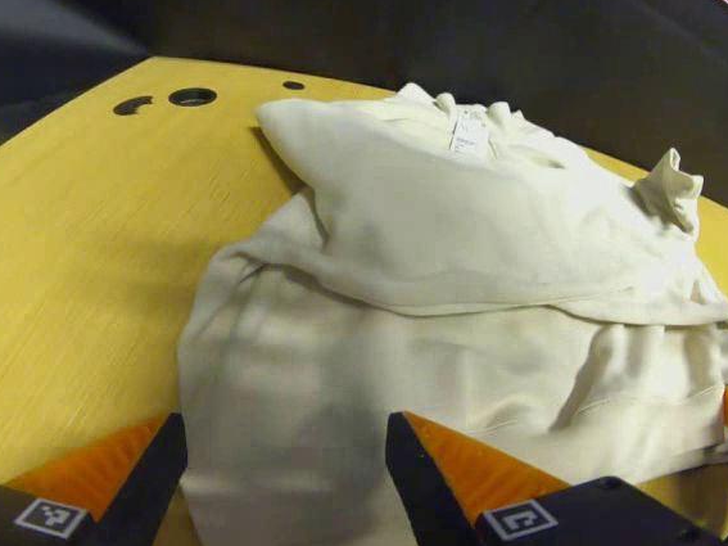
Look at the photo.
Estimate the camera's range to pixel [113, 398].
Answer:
15.9 cm.
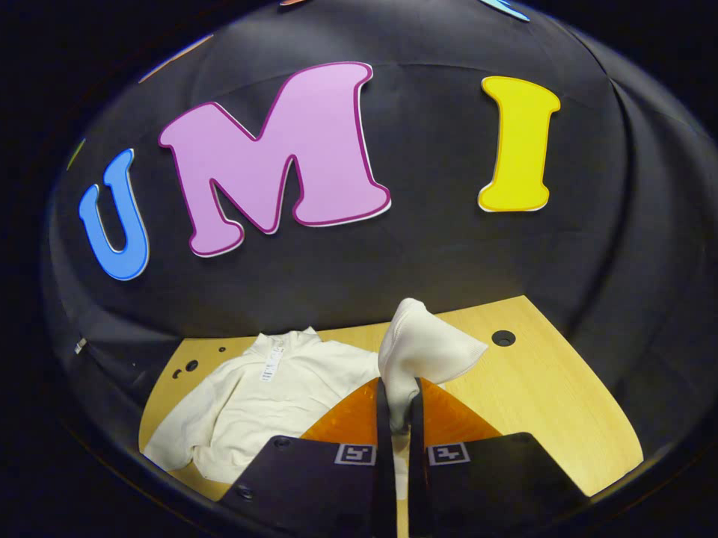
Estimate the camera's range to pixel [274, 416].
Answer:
36.1 cm.
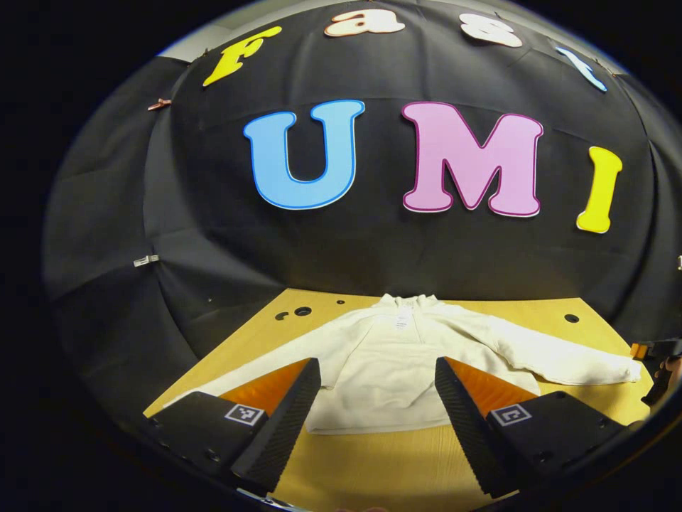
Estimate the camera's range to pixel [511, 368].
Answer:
30.8 cm.
